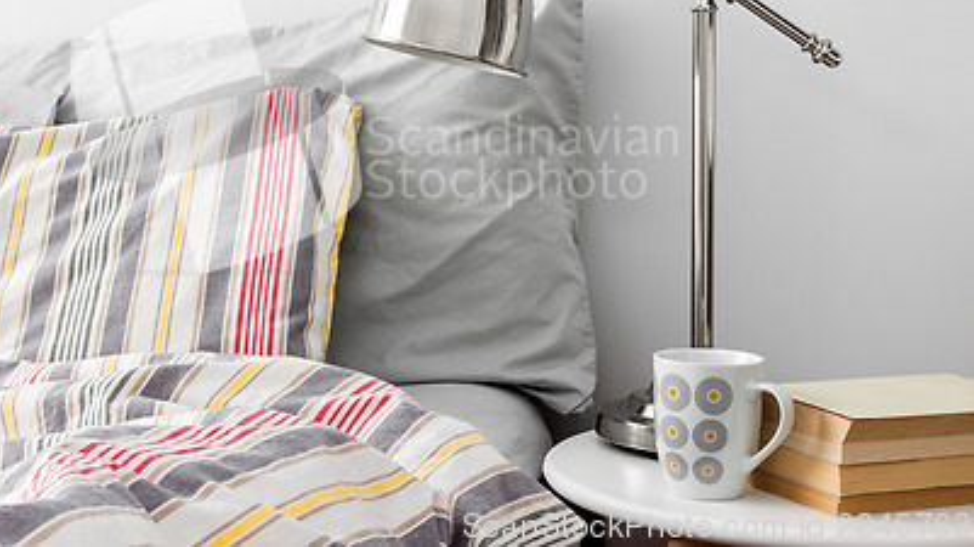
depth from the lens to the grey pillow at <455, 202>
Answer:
Roughly 1.60 meters.
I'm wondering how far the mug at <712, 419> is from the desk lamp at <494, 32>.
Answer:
Roughly 0.30 meters.
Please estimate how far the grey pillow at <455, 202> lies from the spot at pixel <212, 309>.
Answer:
Roughly 0.22 meters.
